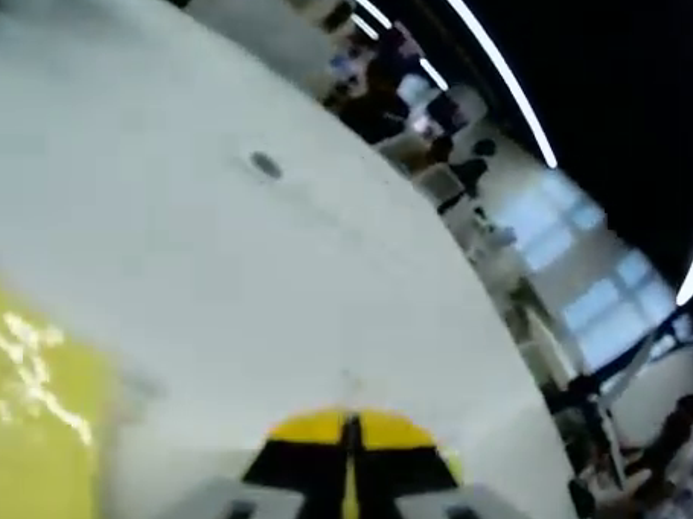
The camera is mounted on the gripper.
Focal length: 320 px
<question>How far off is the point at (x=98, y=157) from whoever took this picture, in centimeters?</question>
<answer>The camera is 14.3 cm from the point at (x=98, y=157).</answer>
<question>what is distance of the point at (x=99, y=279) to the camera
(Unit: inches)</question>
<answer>I'd estimate 4.3 in.</answer>
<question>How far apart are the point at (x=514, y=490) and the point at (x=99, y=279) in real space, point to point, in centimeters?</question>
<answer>The distance is about 39.2 cm.</answer>
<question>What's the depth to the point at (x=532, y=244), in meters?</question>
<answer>That's 3.918 m.</answer>
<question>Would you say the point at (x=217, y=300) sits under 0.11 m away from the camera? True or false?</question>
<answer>False</answer>
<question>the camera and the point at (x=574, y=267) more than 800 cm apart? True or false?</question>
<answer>False</answer>
